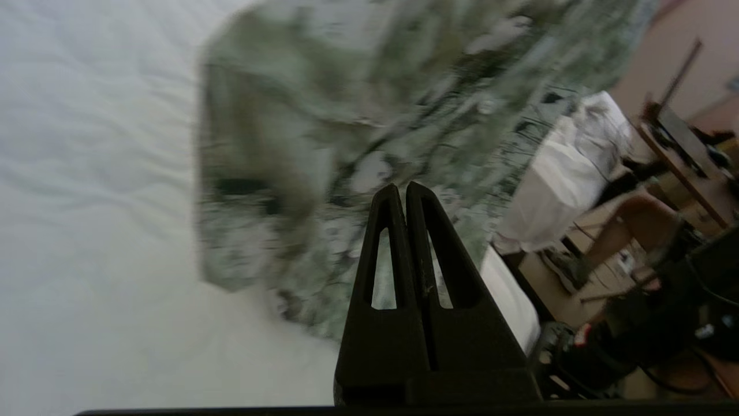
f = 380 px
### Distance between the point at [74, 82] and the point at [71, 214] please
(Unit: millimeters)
roughly 180 mm

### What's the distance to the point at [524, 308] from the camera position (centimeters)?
roughly 66.0 cm

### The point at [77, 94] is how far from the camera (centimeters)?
roughly 45.7 cm

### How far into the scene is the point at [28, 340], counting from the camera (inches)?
roughly 13.3 in

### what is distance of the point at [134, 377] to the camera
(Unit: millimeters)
roughly 360 mm

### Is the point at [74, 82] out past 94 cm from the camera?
nope

